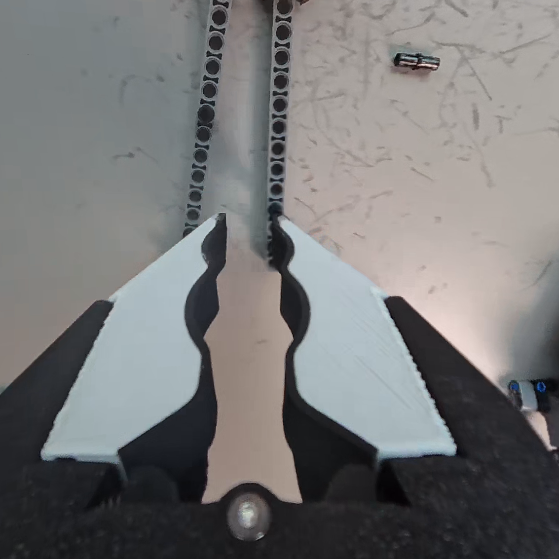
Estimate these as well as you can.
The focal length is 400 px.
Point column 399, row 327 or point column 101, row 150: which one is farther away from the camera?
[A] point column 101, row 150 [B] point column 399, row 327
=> A
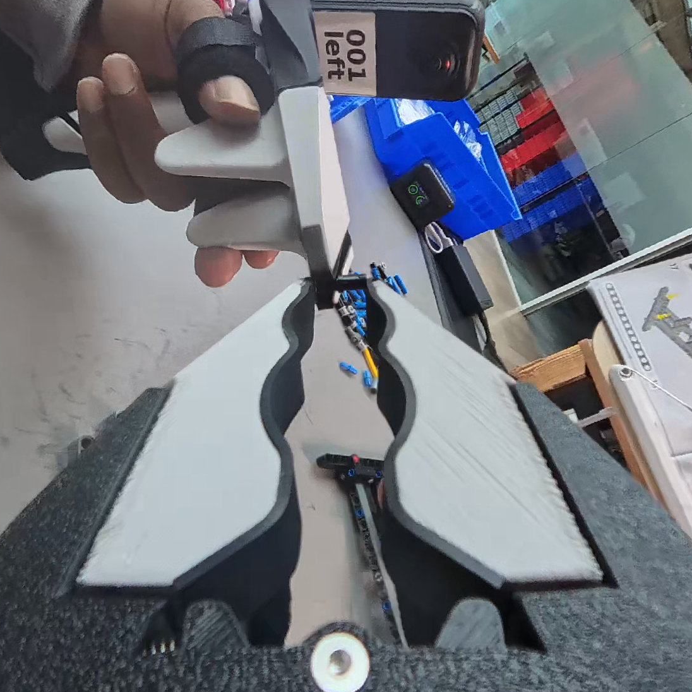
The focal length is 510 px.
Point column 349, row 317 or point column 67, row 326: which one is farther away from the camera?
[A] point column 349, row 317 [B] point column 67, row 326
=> A
